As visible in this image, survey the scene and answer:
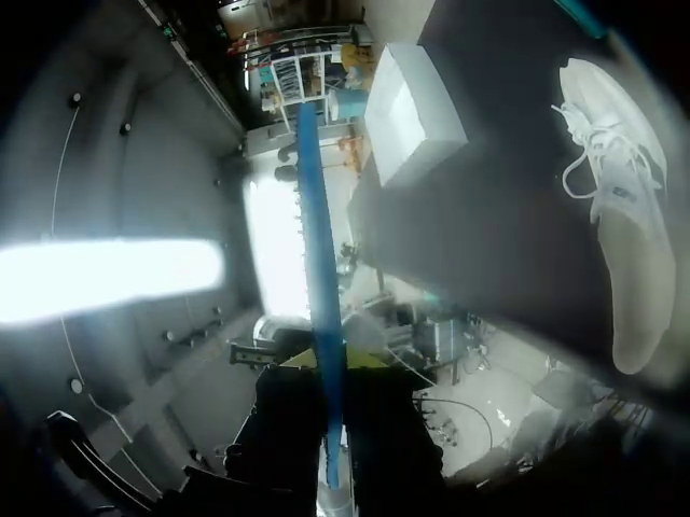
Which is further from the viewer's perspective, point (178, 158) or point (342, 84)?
point (342, 84)

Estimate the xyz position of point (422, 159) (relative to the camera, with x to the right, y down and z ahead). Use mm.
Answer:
(196, -236, 467)

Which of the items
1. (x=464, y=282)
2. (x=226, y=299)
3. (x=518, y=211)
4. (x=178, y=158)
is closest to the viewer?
(x=518, y=211)

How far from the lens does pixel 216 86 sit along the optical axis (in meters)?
2.82

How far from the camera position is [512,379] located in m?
1.07

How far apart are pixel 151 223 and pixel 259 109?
3.74 meters

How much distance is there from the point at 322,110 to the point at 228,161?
2.40m

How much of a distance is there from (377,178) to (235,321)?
3.74 meters

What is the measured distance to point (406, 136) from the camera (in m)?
0.62

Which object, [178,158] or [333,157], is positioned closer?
[178,158]

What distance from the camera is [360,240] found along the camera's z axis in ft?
6.88

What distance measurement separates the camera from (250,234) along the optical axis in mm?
4504

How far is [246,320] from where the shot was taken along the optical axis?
4.17 metres

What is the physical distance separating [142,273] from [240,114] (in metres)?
4.01

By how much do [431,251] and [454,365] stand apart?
6.423 ft

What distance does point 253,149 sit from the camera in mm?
4418

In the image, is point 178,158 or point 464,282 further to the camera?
point 178,158

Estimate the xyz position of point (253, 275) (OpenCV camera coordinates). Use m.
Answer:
(-1.763, 0.289, 4.555)

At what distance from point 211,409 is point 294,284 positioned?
295.9 cm

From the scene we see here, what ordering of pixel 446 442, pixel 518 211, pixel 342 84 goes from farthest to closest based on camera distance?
pixel 342 84 → pixel 446 442 → pixel 518 211

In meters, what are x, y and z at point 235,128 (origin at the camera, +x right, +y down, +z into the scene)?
(-2.335, -3.030, 4.178)

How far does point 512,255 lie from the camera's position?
1.023ft

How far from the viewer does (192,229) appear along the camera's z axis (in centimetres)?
339.2
